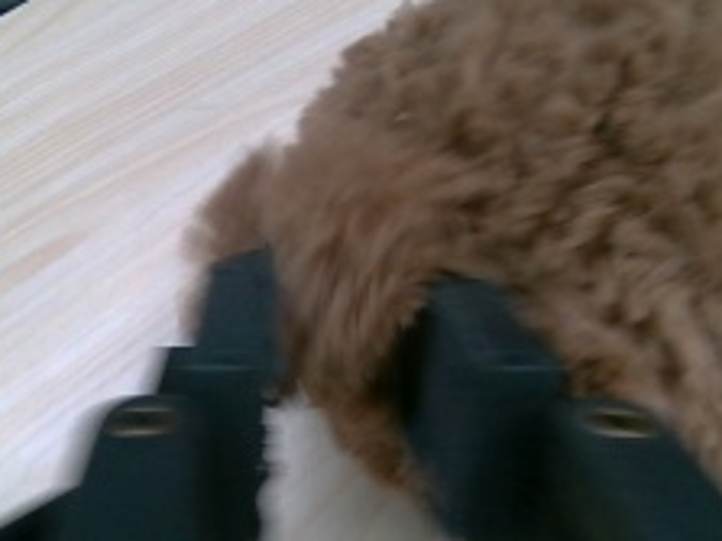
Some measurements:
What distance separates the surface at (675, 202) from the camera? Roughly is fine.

About 0.10 meters

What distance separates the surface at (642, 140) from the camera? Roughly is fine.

About 0.11 meters

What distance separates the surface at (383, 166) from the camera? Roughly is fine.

About 0.11 meters

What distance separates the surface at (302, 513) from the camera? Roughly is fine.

About 0.18 meters

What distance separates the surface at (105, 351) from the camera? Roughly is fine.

About 0.20 meters

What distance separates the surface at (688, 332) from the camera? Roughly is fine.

About 0.10 meters

